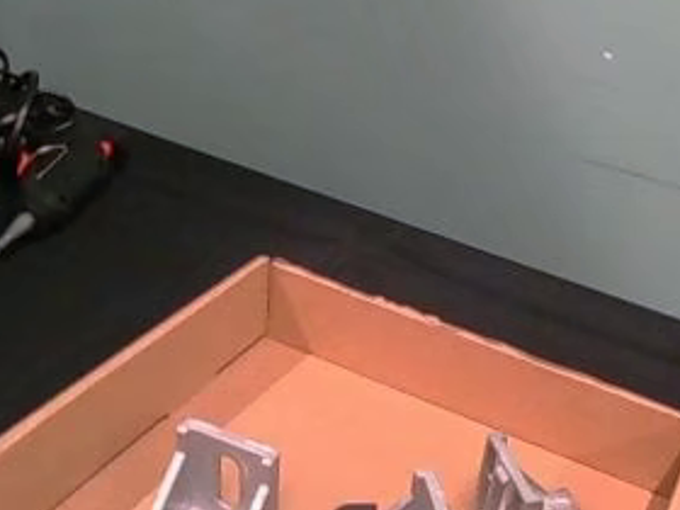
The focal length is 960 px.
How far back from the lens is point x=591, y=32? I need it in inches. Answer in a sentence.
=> The distance between the lens and point x=591, y=32 is 27.9 in.
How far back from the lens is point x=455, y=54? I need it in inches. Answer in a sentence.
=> The distance between the lens and point x=455, y=54 is 30.7 in.
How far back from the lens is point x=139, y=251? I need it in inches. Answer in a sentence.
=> The distance between the lens and point x=139, y=251 is 19.5 in.
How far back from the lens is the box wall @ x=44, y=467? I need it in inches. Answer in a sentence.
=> The distance between the lens and the box wall @ x=44, y=467 is 13.2 in.
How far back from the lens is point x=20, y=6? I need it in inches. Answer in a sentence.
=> The distance between the lens and point x=20, y=6 is 40.4 in.
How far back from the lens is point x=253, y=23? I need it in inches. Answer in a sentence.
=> The distance between the lens and point x=253, y=23 is 34.5 in.
